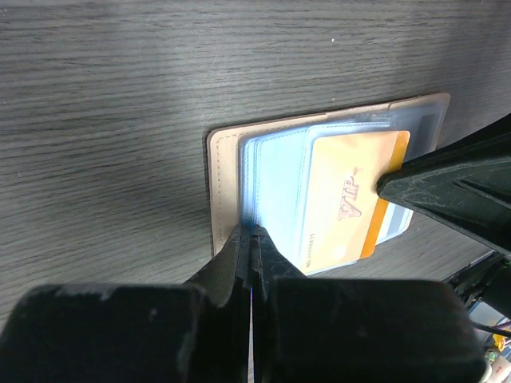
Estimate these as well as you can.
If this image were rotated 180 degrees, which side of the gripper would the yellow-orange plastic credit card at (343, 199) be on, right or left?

left

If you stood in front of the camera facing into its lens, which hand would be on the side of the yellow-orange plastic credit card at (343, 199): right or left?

left

